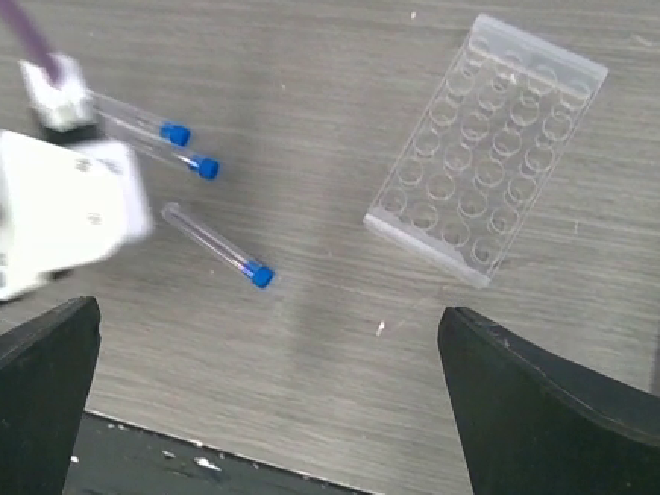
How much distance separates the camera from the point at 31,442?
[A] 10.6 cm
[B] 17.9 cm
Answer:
[A]
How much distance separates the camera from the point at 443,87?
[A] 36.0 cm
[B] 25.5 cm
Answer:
[A]
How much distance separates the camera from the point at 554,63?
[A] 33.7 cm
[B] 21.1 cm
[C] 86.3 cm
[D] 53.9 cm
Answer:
[A]
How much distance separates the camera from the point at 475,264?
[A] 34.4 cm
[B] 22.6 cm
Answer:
[A]
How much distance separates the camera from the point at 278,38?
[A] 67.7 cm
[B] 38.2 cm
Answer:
[B]
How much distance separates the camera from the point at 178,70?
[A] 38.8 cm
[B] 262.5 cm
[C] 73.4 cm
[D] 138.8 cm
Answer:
[A]
